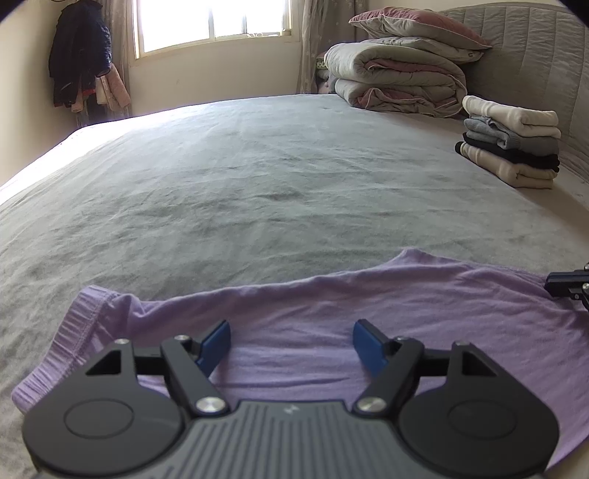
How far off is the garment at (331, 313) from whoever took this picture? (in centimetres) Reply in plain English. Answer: Approximately 16.8 cm.
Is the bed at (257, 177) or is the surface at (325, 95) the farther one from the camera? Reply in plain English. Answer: The surface at (325, 95).
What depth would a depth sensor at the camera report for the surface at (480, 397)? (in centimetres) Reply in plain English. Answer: I'd say 5.1 cm.
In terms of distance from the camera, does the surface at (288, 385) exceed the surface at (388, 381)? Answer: yes
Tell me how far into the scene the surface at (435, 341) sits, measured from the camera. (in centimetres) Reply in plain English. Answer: It's roughly 14.8 cm from the lens.
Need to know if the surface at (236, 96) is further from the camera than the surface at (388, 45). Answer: yes
